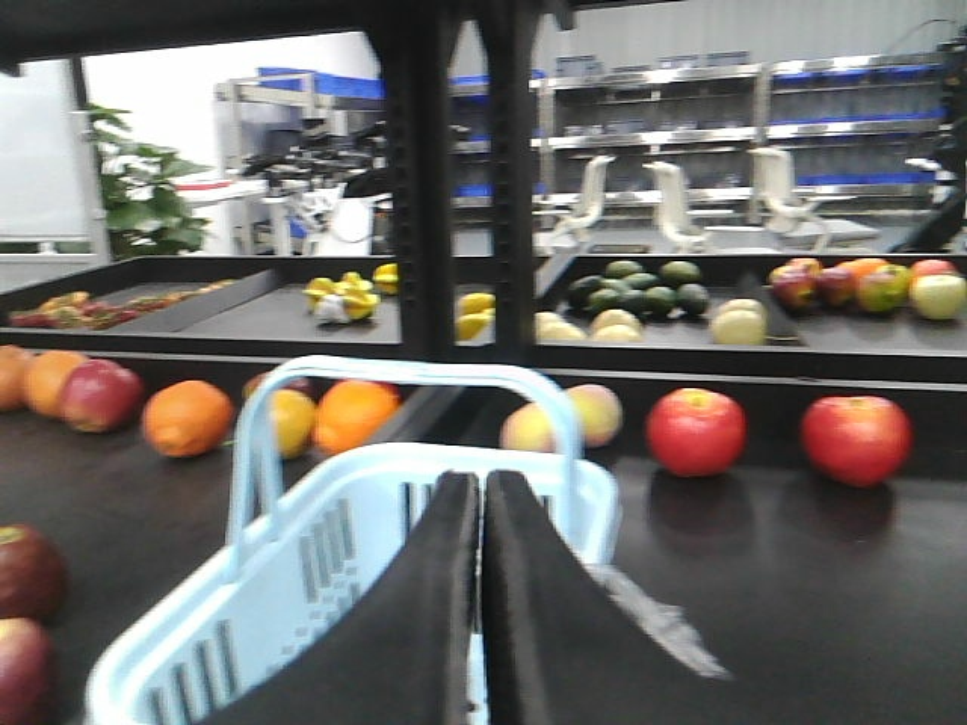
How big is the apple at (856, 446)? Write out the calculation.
Physical size ≈ 9.0 cm
Edges: (856, 396), (856, 485)
Size in pixels = 485 − 396 = 89 px
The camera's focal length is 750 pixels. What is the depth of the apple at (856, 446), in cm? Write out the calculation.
Distance = focal length × physical size ÷ size in pixels = 750 × 9.0 ÷ 89 = 75.8 cm
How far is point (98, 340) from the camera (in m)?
1.248
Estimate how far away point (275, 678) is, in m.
0.064
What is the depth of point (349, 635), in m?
0.073
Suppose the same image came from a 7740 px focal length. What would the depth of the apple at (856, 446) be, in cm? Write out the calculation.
Distance = focal length × physical size ÷ size in pixels = 7740 × 9.0 ÷ 89 = 782.7 cm
